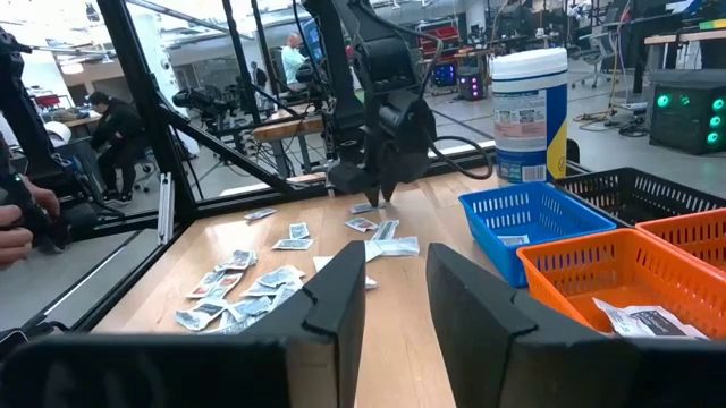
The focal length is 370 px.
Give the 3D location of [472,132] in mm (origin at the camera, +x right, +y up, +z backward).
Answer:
(957, 648, -3238)

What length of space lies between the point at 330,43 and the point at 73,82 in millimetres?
4075

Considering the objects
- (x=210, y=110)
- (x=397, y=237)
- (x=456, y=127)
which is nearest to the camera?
(x=397, y=237)

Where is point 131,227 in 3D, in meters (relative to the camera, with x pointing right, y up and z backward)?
(-0.443, -0.042, -0.694)

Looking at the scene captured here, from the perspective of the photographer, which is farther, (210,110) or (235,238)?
(210,110)

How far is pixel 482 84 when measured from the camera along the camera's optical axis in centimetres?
422.4

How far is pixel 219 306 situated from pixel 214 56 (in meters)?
3.905

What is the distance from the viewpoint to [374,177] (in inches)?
23.37

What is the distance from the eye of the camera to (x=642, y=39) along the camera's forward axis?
321.7 cm

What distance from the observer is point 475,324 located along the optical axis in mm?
71

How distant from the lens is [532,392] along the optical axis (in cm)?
5.2

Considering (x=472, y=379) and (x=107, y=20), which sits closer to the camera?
(x=472, y=379)

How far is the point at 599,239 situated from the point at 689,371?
369mm

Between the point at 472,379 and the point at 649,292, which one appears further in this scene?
the point at 649,292

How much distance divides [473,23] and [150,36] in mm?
3308

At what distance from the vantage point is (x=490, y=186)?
0.641 meters

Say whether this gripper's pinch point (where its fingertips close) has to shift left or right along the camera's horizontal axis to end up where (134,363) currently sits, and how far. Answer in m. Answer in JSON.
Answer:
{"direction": "left", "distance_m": 0.031}

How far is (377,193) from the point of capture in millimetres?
625

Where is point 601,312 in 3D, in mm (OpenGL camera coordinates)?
(212, -95, -325)

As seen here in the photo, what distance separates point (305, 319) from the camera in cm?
6.2

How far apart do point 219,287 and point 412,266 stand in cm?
25.3

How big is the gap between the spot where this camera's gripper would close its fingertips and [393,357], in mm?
235

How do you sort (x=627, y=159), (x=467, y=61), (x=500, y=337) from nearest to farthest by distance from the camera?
(x=500, y=337)
(x=627, y=159)
(x=467, y=61)

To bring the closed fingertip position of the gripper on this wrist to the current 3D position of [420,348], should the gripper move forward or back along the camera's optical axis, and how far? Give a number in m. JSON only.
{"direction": "forward", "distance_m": 0.210}

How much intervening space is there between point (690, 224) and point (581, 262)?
0.113 m

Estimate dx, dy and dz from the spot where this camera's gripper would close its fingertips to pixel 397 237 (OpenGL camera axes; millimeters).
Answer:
(38, -27, -418)

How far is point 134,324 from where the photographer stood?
43.2 cm
